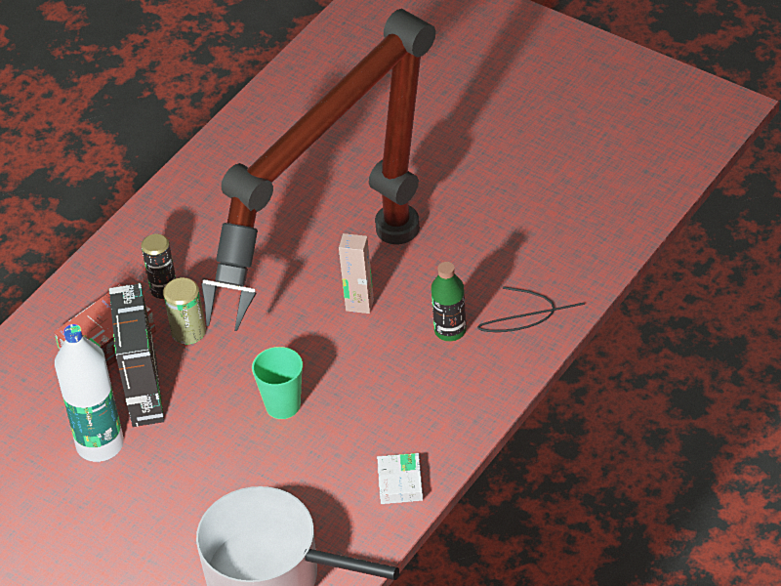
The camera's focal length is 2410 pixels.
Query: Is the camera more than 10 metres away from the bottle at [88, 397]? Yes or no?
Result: no
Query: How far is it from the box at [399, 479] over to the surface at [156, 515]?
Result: Roughly 0.44 metres.
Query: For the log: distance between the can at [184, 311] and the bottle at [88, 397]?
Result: 0.32 metres
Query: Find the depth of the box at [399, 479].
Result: Approximately 4.27 metres.
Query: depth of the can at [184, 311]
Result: Its depth is about 4.47 metres.
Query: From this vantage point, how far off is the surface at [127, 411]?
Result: 4.44 metres from the camera.
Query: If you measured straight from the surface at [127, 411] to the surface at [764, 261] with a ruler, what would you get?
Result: About 1.91 metres apart.
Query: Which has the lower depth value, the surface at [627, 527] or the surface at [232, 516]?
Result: It looks like the surface at [232, 516] is nearer.
